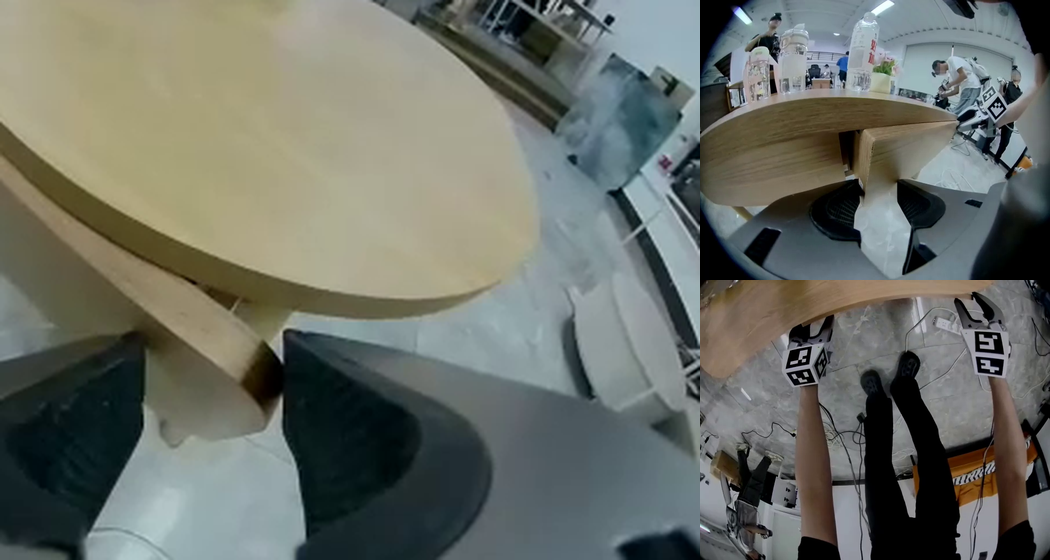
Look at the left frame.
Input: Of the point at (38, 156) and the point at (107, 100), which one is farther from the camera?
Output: the point at (107, 100)
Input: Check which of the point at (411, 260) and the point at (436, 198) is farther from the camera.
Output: the point at (436, 198)
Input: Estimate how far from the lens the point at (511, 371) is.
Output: about 35.6 inches
